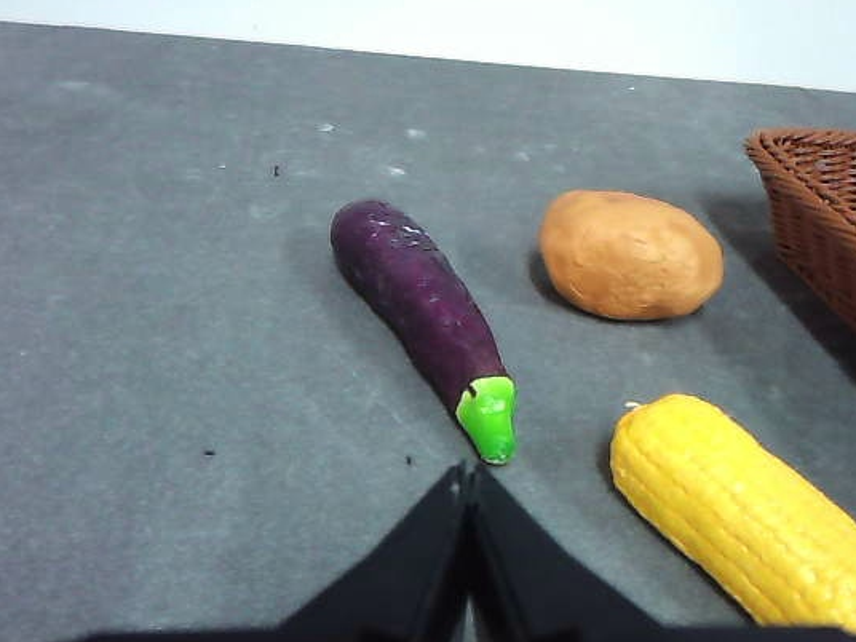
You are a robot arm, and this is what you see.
Prompt: Estimate the distance between the camera and the bumpy yellow corn. Answer in centimetres. No need to be exact. Tell me briefly.
Response: 22 centimeters, roughly.

Prompt: How broad is the brown potato in centimetres? No need to be exact. Tell me briefly.
Response: 6 centimeters or so.

Prompt: how wide the eggplant is in centimetres? No need to be exact. Answer in a sentence.
Response: I'd estimate 4 centimeters.

Prompt: Let me know the length of the brown potato. Answer in centimetres. No need to be exact. Answer in a sentence.
Response: I make the brown potato about 9 centimeters.

Prompt: For the log: distance between the bumpy yellow corn at (776,543) and the eggplant at (393,264) in centimetres? No need to be exact. Tell me briefly.
Response: Close to 19 centimeters.

